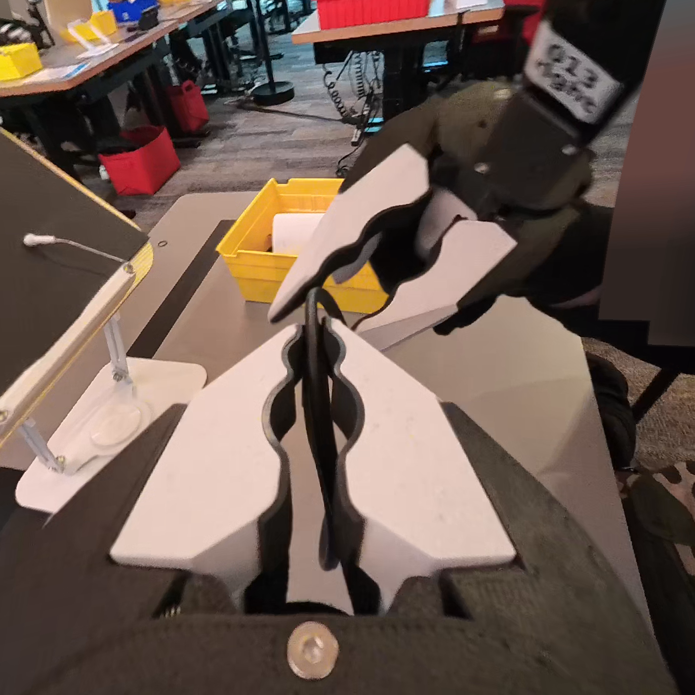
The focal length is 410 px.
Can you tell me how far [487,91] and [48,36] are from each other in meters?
3.47

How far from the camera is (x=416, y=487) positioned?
0.07m

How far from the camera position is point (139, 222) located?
235.0 cm

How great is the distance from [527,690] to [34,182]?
21.54 inches

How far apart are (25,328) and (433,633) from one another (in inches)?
16.53

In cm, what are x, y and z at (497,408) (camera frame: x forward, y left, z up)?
(47.6, -16.8, -7.2)

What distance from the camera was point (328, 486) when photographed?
125mm

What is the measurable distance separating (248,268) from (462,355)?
12.50 inches

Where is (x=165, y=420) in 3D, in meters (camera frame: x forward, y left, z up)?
(0.087, 0.040, -0.016)

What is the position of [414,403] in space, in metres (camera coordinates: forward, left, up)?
(0.096, -0.015, -0.014)

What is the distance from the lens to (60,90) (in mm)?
2037

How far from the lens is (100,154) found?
2.43 metres

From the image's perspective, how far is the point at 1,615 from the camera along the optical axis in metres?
0.05

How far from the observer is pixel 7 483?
1.471 feet

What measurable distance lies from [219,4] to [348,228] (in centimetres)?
421.0

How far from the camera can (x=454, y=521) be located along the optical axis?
0.07m

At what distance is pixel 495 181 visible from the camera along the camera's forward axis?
0.19m

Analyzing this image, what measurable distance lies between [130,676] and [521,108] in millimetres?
241
